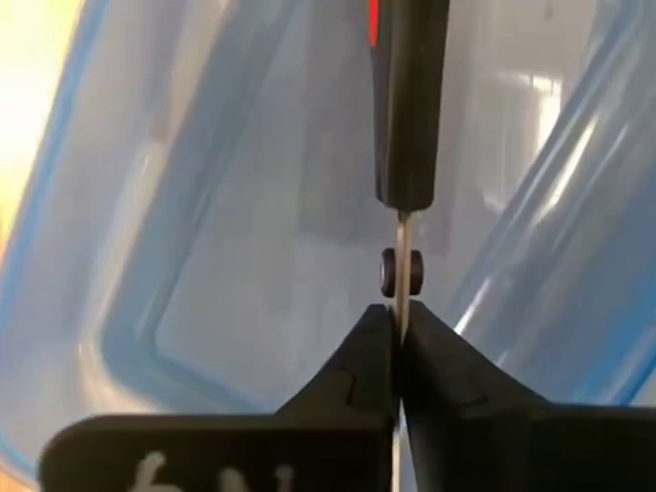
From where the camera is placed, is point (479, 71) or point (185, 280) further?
point (185, 280)

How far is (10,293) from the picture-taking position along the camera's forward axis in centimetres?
16.1

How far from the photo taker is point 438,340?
0.082 metres

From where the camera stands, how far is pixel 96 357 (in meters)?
0.158

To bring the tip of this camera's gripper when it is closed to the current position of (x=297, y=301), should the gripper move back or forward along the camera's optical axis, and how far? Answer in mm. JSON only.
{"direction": "forward", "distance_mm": 30}

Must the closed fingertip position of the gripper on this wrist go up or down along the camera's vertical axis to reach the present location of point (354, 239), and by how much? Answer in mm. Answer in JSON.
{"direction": "up", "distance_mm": 21}

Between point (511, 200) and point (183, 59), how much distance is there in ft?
0.343

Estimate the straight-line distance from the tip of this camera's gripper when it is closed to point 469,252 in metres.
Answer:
0.035

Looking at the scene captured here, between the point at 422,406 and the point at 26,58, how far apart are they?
15.9 cm

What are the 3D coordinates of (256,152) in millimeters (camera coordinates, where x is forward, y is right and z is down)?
(134, -21, -28)

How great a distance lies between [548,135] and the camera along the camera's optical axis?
11.6 centimetres

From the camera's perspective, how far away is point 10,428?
17.0cm

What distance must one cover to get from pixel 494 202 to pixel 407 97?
55mm

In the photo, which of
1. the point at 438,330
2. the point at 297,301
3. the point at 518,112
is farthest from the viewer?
the point at 297,301

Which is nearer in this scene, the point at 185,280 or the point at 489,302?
the point at 489,302

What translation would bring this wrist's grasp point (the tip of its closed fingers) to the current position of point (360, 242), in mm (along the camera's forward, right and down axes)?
(23, -6, -20)

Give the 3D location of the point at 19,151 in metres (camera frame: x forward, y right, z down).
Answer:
(0.151, -0.103, -0.032)

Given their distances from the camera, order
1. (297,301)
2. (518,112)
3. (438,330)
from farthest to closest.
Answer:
1. (297,301)
2. (518,112)
3. (438,330)

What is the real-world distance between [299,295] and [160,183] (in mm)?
57

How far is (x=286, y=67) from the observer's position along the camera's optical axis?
128 millimetres

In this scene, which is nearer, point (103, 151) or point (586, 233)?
point (586, 233)

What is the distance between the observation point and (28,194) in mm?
153

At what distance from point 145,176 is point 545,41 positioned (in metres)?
0.123

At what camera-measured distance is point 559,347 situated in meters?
0.123

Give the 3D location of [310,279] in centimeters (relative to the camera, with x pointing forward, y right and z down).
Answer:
(13.6, -0.5, 1.0)

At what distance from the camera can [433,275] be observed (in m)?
0.128

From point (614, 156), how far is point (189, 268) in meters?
0.129
